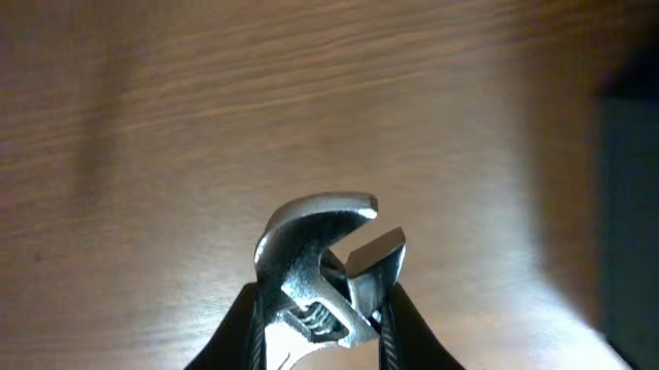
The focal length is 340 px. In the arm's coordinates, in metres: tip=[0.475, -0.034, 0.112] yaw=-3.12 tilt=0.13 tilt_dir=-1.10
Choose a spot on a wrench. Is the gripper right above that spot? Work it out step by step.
Wrench: at (313, 235)
Going straight down, the gripper lands at: (327, 303)
Offset right in the picture ~ -0.004 m
Offset up in the picture ~ 0.022 m
Picture right, in the arm's axes = (cos(yaw), sin(yaw)) = (cos(-3.12), sin(-3.12)) = (-1.000, -0.022)
Picture up, in the arm's axes = (-sin(yaw), cos(yaw)) = (0.022, -1.000)
Move = offset right * picture right + offset up * picture up = -0.004 * (-1.000, -0.022) + 0.022 * (0.022, -1.000) = (0.004, -0.022) m
Target = tip + move = (0.475, -0.034) + (0.004, -0.022) = (0.479, -0.056) m
Distance to move = sqrt(0.004**2 + (-0.022)**2) = 0.022 m
Lined up (within 0.02 m)? 0.022 >= 0.02, so no
